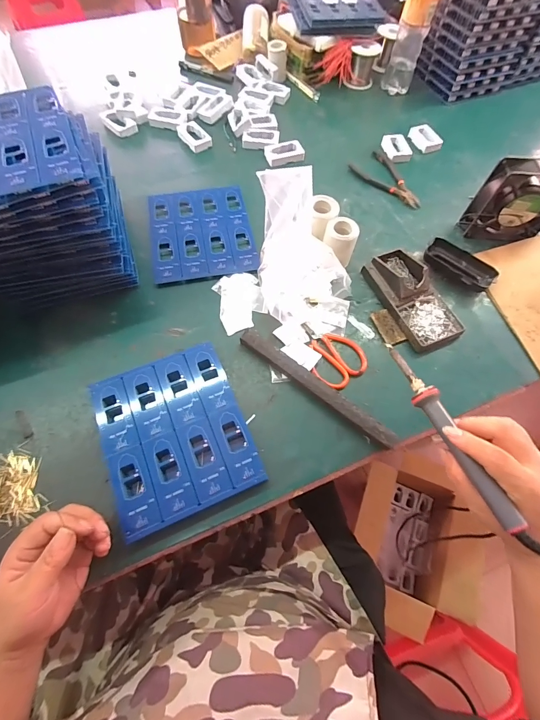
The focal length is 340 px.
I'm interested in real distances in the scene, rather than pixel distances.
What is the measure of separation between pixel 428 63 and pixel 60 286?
0.903 m

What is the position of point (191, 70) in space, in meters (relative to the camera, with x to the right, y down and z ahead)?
(-0.176, -0.648, 0.755)

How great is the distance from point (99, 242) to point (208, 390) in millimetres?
229

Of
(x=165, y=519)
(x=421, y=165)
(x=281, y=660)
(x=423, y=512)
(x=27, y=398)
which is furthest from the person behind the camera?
(x=423, y=512)

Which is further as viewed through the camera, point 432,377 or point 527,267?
point 527,267

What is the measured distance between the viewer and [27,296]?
46.4 centimetres

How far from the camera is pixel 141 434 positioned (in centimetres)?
40.2

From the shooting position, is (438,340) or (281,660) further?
(438,340)

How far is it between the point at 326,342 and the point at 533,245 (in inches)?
15.58

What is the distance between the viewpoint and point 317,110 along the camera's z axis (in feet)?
2.361

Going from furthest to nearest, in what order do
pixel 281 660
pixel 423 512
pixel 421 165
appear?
pixel 423 512 > pixel 421 165 > pixel 281 660

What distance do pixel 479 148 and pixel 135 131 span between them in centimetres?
69.1

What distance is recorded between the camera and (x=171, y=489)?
0.379m

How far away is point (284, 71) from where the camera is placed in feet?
2.408

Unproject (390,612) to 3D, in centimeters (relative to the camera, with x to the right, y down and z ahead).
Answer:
(31.4, 65.6, 87.8)

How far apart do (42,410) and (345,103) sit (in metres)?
0.833

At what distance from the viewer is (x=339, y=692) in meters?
0.248

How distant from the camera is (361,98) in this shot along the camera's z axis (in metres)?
0.749

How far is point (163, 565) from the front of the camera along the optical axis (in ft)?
1.746

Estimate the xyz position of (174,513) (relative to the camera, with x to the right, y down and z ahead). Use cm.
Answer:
(-10.4, 16.8, 37.0)

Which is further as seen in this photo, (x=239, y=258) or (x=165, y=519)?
(x=239, y=258)

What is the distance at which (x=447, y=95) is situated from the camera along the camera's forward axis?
29.60 inches

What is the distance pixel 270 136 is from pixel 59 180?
454 millimetres
